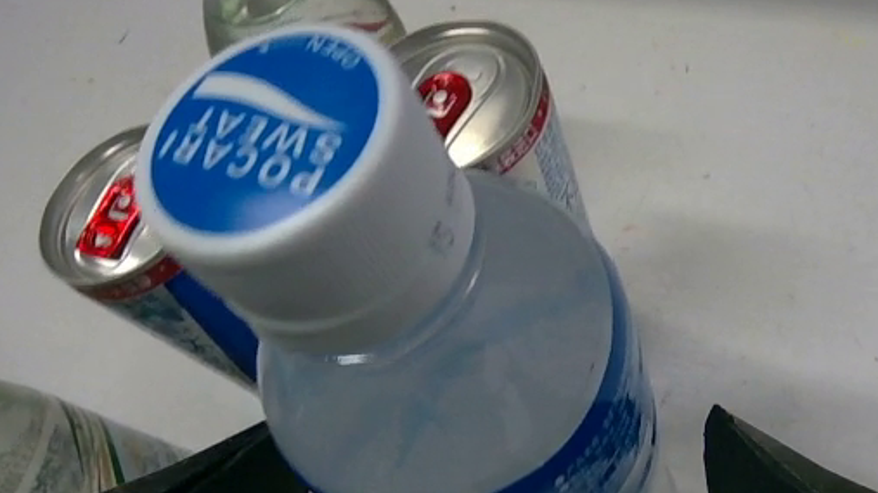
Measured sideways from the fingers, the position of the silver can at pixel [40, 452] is 131mm left.
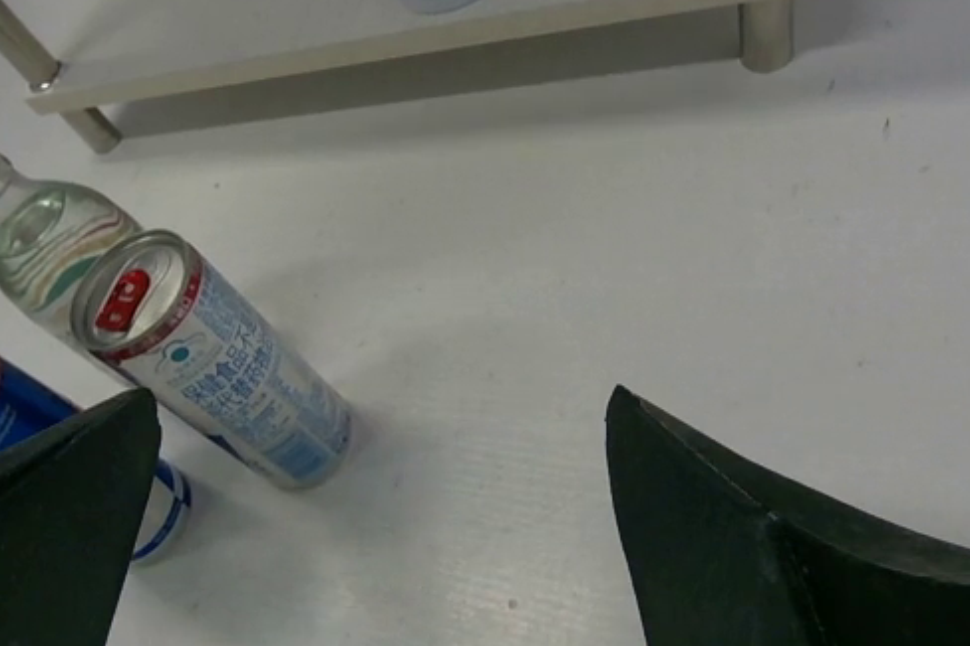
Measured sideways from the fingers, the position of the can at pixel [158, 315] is 80mm left.
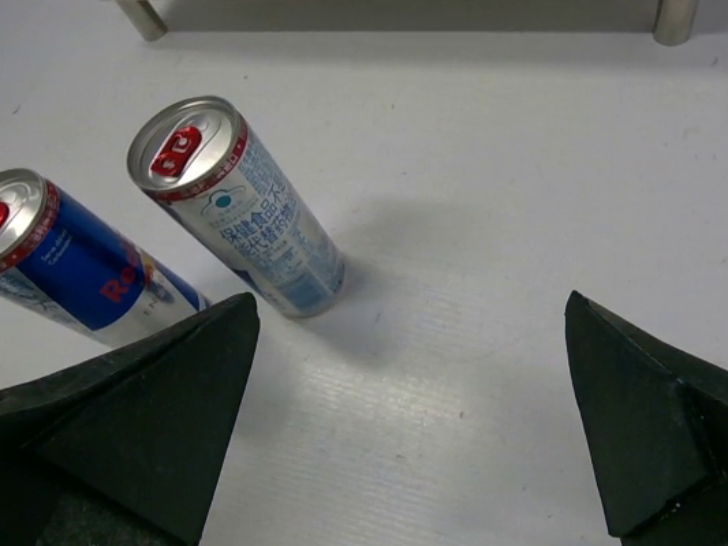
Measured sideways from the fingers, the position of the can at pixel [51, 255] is 155mm left.
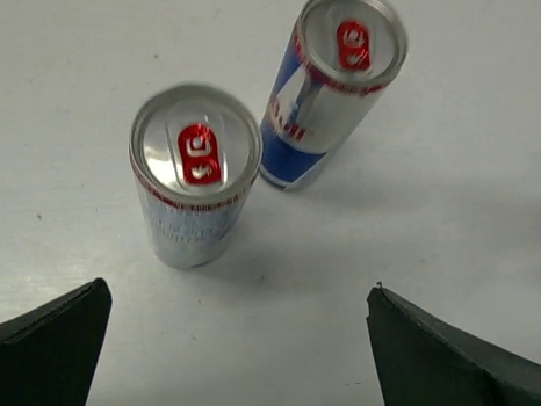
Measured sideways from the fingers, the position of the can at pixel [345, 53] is 44mm right.
